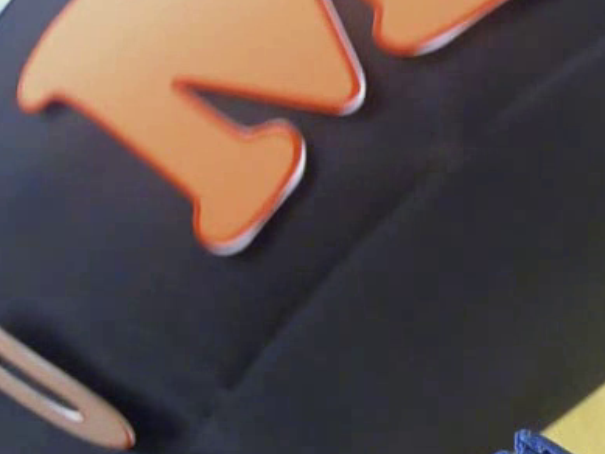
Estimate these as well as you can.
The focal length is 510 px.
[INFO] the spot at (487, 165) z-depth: 370 mm.
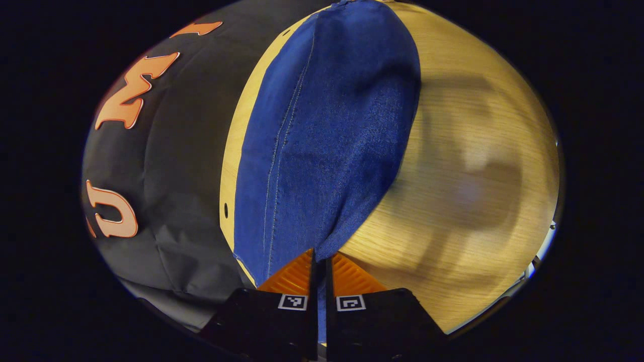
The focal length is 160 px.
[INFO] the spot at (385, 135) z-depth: 107 mm.
